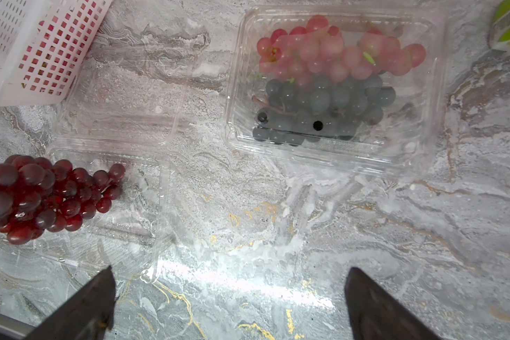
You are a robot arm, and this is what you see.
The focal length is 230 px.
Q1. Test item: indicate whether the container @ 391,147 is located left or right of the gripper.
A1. Right

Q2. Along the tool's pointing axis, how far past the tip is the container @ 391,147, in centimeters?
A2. 15.4 cm

